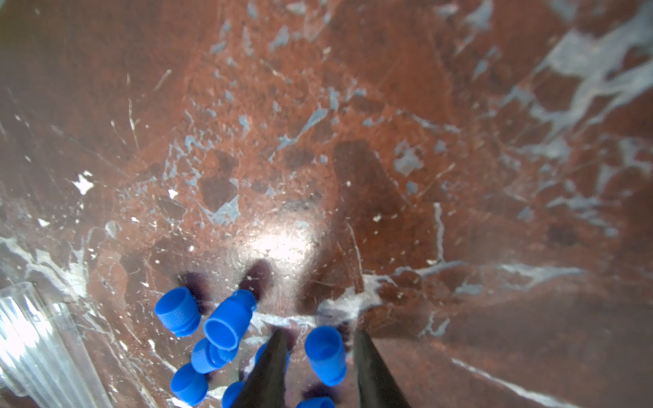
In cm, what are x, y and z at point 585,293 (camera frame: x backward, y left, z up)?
(-7.4, -7.9, -2.5)

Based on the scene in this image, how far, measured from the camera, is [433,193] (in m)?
0.074

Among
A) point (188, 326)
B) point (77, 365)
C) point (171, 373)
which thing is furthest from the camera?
point (77, 365)

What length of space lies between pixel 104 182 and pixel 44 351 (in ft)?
0.669

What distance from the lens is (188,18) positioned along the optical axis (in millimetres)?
71

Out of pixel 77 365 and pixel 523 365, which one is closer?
pixel 523 365

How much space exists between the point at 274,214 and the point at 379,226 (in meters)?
0.039

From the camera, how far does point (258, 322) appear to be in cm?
11.4

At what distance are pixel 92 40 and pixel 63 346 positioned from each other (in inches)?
8.80

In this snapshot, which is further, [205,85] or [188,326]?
[188,326]

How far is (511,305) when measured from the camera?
3.19 inches

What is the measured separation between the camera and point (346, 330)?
102 millimetres

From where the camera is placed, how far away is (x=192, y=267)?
0.361 ft

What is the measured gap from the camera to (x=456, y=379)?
98 millimetres

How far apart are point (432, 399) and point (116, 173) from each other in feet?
0.555

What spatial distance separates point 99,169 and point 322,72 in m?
0.108

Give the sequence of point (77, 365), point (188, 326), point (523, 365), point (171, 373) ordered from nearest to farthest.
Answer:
point (523, 365) → point (188, 326) → point (171, 373) → point (77, 365)

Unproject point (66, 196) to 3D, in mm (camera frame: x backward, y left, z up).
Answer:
(-112, 131, 3)

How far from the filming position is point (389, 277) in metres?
0.088

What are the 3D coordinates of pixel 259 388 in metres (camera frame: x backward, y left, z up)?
(-0.064, 0.019, -0.048)

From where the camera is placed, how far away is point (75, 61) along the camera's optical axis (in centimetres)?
8.5

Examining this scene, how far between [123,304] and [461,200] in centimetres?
18.3

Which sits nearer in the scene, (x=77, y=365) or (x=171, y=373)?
(x=171, y=373)
